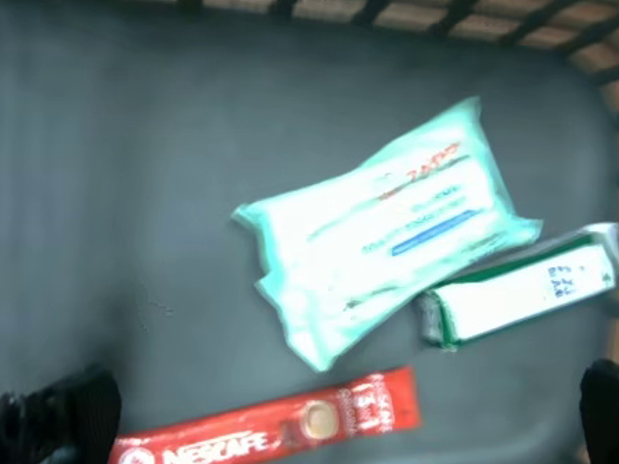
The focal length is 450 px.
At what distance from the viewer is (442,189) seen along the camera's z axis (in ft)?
0.626

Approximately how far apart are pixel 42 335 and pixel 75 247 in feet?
0.136

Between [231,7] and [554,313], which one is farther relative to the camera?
[554,313]

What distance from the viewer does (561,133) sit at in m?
0.234

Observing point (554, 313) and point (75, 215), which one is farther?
point (554, 313)

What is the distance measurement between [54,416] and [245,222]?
0.477 feet

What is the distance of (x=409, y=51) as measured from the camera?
0.724 feet

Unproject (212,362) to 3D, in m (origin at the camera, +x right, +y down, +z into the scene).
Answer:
(-0.045, 0.062, 0.218)

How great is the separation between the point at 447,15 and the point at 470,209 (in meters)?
0.089

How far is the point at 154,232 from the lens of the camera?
212 millimetres

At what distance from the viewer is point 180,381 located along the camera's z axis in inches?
8.52

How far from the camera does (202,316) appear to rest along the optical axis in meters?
0.216

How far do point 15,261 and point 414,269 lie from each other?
0.172m

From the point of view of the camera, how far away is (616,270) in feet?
0.705

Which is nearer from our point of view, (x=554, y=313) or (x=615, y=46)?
(x=615, y=46)

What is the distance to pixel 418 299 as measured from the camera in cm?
22.4

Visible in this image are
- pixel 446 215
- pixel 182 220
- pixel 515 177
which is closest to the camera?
pixel 446 215

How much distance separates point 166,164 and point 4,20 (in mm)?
85

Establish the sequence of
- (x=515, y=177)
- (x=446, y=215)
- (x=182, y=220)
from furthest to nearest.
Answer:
1. (x=515, y=177)
2. (x=182, y=220)
3. (x=446, y=215)

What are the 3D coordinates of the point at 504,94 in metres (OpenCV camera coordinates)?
(0.104, -0.073, 0.230)

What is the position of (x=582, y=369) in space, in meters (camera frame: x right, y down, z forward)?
(0.155, 0.078, 0.241)

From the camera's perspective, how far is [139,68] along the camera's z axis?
0.679ft

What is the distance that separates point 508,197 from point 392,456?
0.493 feet
